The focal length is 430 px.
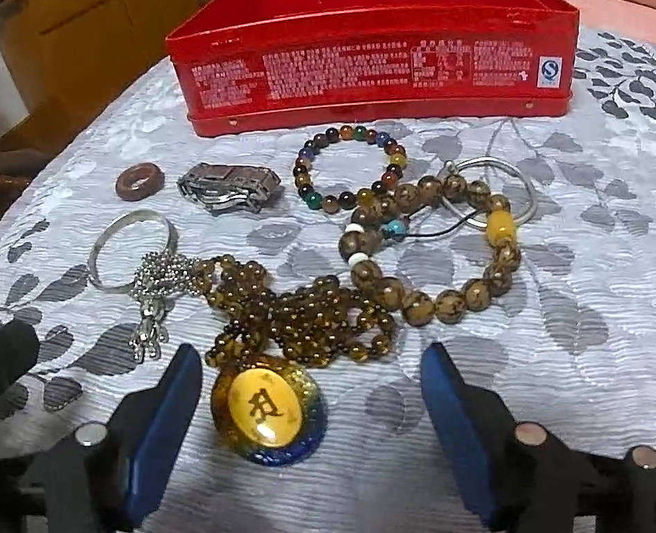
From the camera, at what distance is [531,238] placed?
0.534ft

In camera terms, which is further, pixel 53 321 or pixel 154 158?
pixel 154 158

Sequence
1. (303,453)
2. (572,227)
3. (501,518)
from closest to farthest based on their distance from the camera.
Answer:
(501,518) → (303,453) → (572,227)

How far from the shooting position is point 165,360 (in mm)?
146

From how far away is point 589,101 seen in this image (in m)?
0.232

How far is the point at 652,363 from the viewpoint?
11.6cm

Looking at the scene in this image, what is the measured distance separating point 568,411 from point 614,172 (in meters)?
0.139

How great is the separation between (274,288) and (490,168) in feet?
0.397

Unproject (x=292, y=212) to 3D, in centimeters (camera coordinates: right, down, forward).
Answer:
(-1.6, -2.5, 19.2)

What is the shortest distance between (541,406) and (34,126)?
6.684 ft

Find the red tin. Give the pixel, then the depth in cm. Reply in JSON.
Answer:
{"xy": [373, 52], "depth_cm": 20.5}

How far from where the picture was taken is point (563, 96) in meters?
0.211

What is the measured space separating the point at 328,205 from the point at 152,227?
88 millimetres

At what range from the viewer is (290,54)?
20.9 centimetres

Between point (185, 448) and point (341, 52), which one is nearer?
point (185, 448)

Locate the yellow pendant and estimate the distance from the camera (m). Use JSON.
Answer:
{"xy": [270, 410], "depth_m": 0.123}

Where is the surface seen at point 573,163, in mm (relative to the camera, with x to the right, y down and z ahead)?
(130, -52, 192)

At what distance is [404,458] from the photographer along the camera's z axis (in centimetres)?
11.4

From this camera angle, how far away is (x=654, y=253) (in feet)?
0.479
